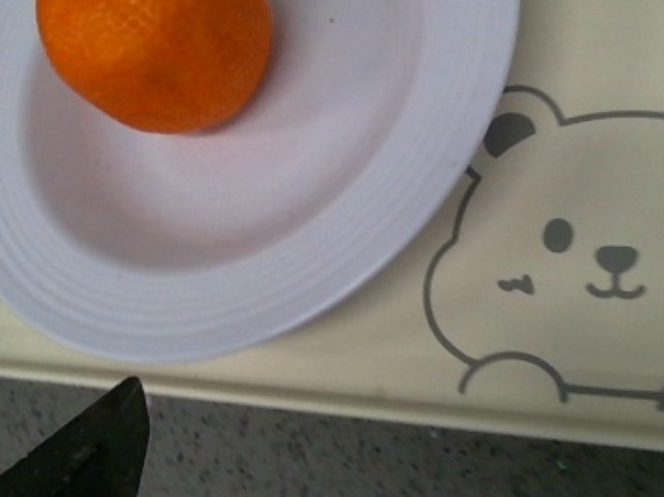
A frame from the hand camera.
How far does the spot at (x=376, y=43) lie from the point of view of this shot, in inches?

10.5 in

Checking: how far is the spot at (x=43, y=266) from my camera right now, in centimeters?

26.5 cm

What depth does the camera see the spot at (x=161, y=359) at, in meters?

0.228 m

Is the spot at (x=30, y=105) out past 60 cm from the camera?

no

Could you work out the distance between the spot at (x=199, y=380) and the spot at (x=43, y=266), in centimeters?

6.7 cm

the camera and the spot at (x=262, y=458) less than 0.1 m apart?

no

